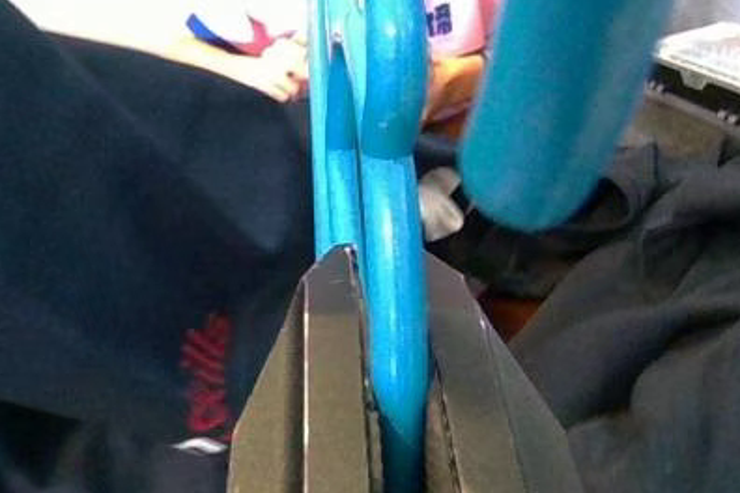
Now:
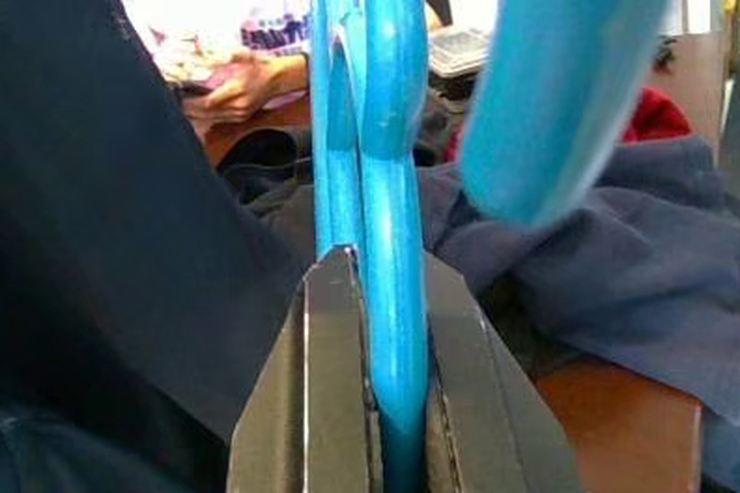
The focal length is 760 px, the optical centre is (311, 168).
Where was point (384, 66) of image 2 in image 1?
moved
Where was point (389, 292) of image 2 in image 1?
moved
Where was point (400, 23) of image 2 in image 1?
moved
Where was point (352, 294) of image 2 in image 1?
on the gripper
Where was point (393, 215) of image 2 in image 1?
moved
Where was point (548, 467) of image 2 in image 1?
on the gripper
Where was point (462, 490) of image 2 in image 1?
on the gripper
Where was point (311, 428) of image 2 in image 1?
on the gripper
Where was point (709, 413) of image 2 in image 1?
out of view
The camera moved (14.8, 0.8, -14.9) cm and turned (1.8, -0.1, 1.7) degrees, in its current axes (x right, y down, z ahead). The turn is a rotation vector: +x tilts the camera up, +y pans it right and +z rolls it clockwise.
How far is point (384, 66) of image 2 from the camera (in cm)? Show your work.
In image 1: it moved, so can't triangulate
Estimated depth: about 7.5 cm
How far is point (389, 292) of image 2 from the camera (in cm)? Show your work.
In image 1: it moved, so can't triangulate
Estimated depth: about 7.4 cm
